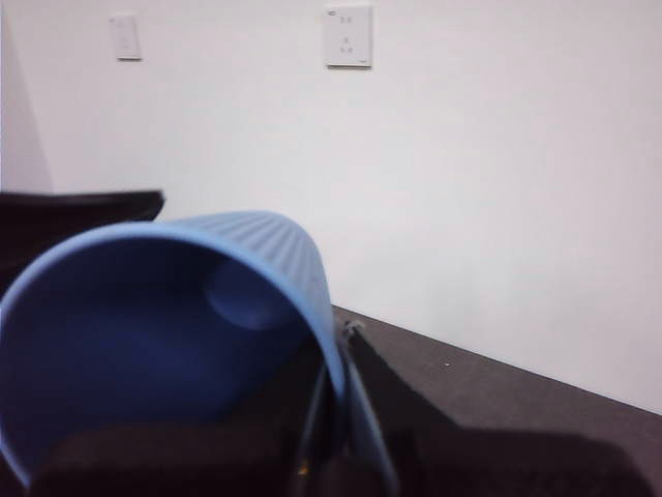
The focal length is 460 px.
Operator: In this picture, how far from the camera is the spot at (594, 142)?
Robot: 602 mm
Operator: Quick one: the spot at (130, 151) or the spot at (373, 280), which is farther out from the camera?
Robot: the spot at (130, 151)
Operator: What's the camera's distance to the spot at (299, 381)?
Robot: 96 mm
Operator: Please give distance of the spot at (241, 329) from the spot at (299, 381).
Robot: 113 mm
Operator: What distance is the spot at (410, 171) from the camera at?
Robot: 746 mm
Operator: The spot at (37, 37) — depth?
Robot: 1034 mm
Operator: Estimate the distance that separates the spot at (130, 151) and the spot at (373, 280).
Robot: 618 mm
